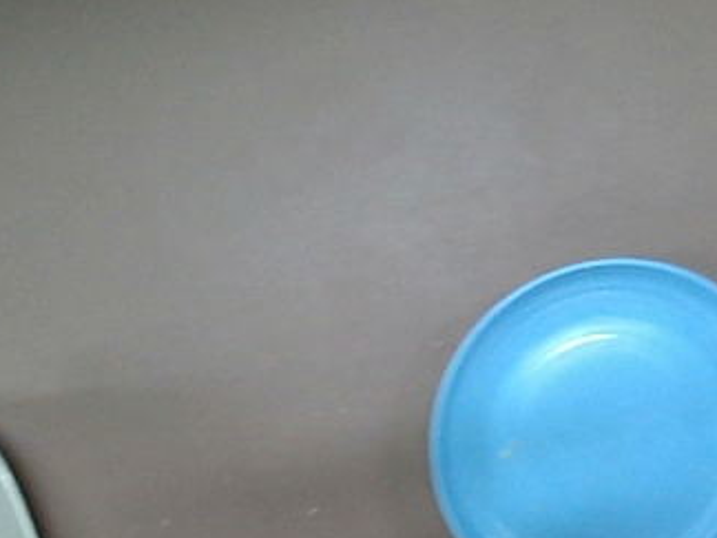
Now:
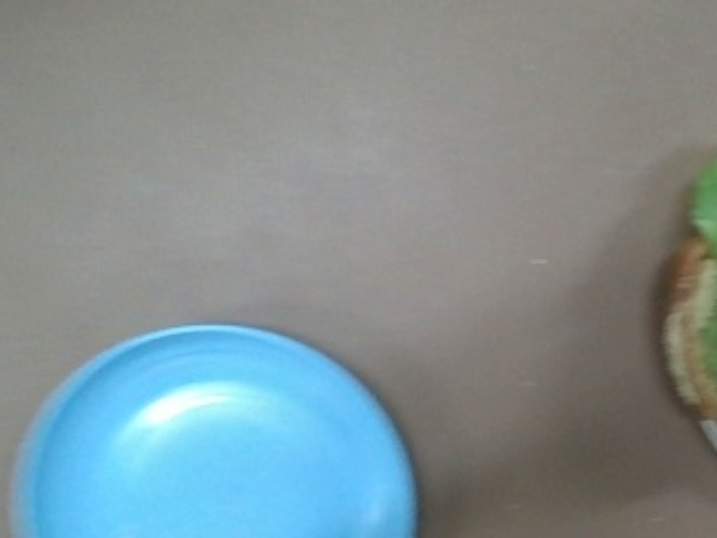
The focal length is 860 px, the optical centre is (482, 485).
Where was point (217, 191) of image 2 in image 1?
[679, 140]
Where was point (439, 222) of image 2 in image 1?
out of view
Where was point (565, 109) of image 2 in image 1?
out of view
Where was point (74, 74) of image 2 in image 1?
[580, 8]
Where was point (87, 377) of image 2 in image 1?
[529, 289]
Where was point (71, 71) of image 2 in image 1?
[579, 5]
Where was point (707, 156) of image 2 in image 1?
out of view
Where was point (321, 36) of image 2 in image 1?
out of view
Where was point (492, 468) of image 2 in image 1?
out of view
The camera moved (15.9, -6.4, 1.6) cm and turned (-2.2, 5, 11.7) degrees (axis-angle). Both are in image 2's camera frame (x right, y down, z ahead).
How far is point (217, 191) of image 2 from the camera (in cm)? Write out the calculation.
Same point in image 1: (679, 140)
Lens distortion: small
With the camera's turn undone = (679, 140) rotated by (2.2, -5, -11.7) degrees = (527, 80)
Disparity in x = 527 - 217 = 310 px
Pixels from centre = 527 - 482 = 45 px
Depth = (focal length * move right - pixels from centre * move ahead) / disparity = (860 * 15.9 - 45 * 1.6) / 310 = (13674 - 72) / 310 = 13602 / 310 = 43.9 cm
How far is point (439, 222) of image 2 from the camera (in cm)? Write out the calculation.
Same point in image 1: out of view, so can't triangulate
Estimated depth: about 45.5 cm
